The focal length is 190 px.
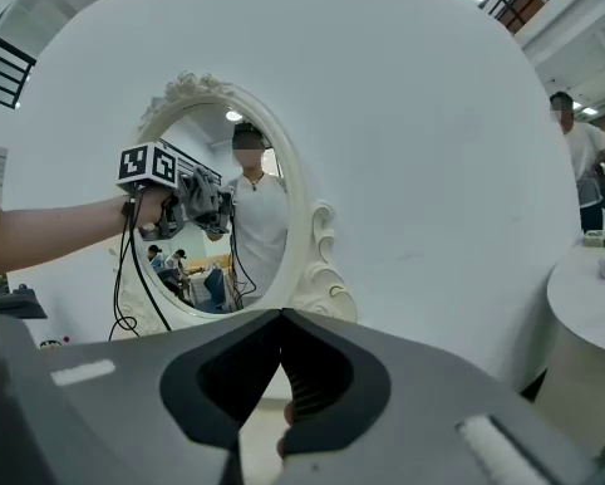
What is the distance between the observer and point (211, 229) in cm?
45.2

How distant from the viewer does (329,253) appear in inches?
16.16

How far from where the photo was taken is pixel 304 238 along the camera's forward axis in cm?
39.4

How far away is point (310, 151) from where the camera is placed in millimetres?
389

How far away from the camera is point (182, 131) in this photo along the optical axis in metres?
0.421

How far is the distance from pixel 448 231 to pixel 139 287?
2.656 ft

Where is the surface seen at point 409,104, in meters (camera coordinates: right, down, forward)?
(0.290, -0.346, 0.390)

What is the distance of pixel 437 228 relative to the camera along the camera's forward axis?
1.370ft

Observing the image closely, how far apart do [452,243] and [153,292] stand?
0.783 metres

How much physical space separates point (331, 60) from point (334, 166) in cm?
30.9

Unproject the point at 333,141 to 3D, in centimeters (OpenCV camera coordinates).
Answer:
(7.3, -22.4, 38.9)

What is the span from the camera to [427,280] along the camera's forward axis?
42.7 centimetres

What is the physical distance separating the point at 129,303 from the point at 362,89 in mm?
859

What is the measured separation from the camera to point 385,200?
0.407m

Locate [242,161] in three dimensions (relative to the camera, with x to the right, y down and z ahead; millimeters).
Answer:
(-149, -203, 436)

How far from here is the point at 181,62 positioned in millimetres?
351

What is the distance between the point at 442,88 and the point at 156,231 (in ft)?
2.698

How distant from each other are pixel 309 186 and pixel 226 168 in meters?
0.228
